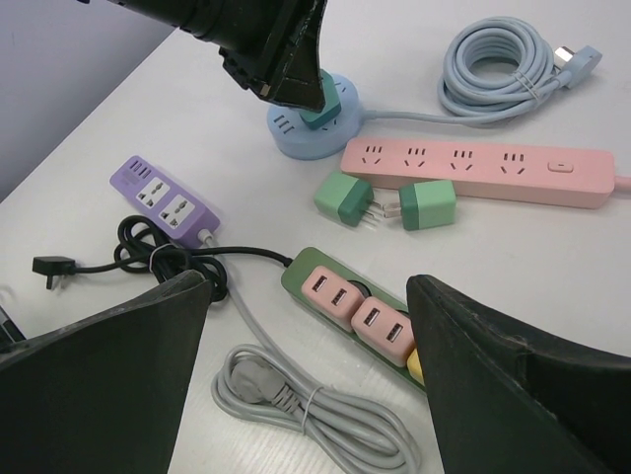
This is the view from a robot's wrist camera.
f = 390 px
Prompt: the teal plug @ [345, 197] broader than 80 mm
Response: No

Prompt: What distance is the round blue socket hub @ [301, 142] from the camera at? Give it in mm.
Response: 412 mm

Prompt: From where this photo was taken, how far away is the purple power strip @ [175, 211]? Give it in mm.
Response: 414 mm

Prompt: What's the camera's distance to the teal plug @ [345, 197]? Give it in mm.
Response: 365 mm

